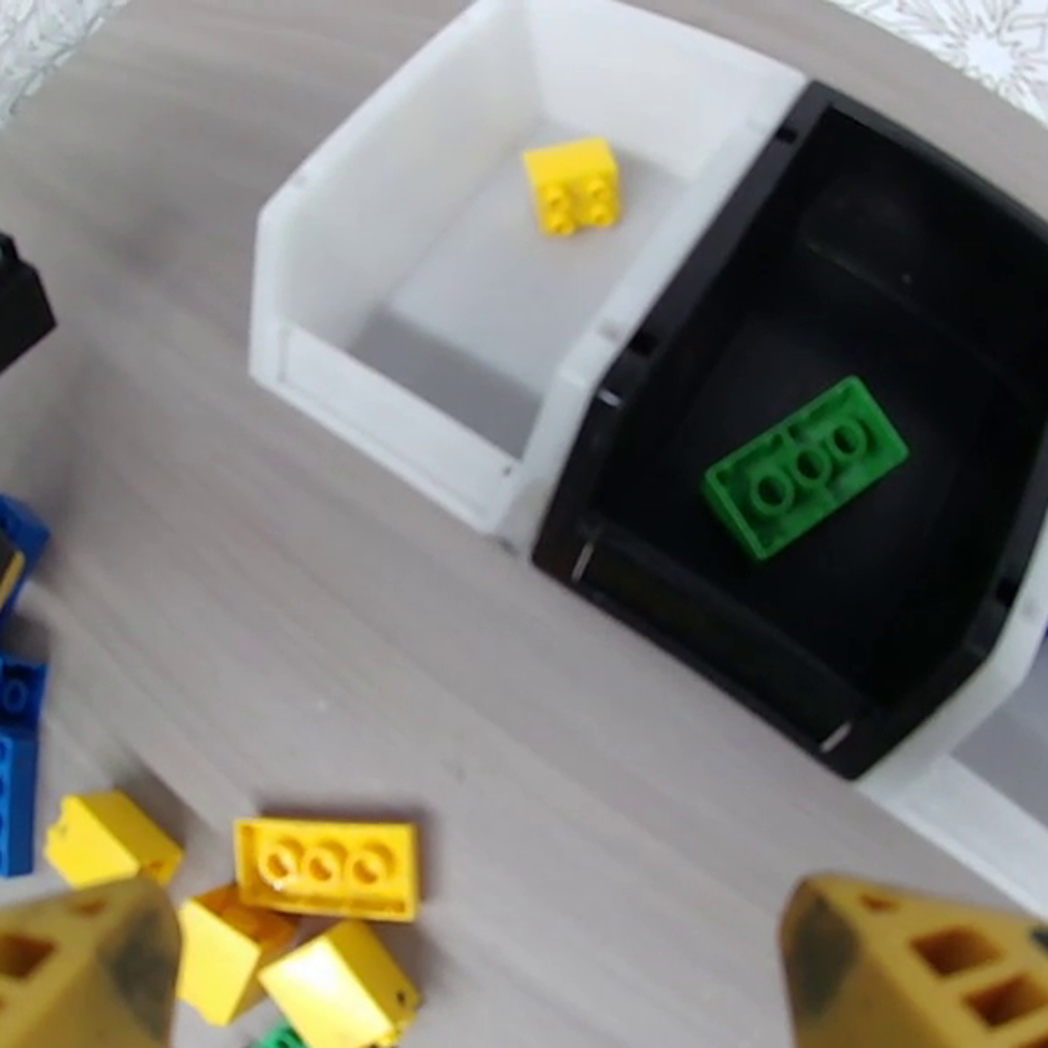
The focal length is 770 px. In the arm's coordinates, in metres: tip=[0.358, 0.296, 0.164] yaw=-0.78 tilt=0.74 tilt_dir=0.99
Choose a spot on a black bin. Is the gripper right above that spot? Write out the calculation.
Black bin: at (931, 270)
Going straight down, the gripper lands at: (585, 817)
Offset right in the picture ≈ 0.138 m
Offset up in the picture ≈ 0.177 m
Picture right, in the arm's axes = (cos(yaw), sin(yaw)) = (cos(-0.78), sin(-0.78)) = (0.711, -0.703)
Picture up, in the arm's axes = (-sin(yaw), cos(yaw)) = (0.703, 0.711)
Move = offset right · picture right + offset up · picture up = 0.138 · (0.711, -0.703) + 0.177 · (0.703, 0.711) = (0.223, 0.029) m
New position = tip + move = (0.358, 0.296) + (0.223, 0.029) = (0.581, 0.325) m
Length of the move = √(0.223² + 0.029²) = 0.225 m
Lined up (within 0.02 m)? 0.225 ≥ 0.02, so no
